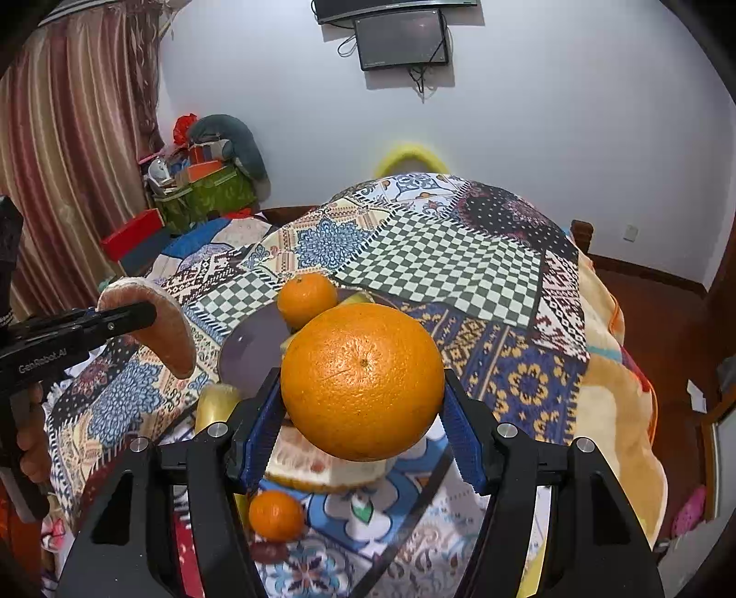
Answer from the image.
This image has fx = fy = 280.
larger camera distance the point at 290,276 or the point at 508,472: The point at 290,276.
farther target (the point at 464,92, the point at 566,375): The point at 464,92.
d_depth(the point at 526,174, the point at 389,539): 94 centimeters.
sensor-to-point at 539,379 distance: 22 centimeters.
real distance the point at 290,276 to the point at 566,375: 37 centimeters.
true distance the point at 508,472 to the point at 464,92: 138 centimeters.
